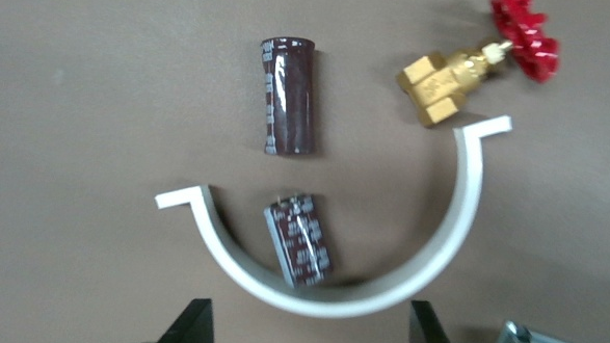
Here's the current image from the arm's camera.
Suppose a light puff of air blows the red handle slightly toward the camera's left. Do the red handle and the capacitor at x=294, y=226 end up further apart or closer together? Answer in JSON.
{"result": "closer together"}
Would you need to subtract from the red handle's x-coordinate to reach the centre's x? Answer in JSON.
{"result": "yes"}
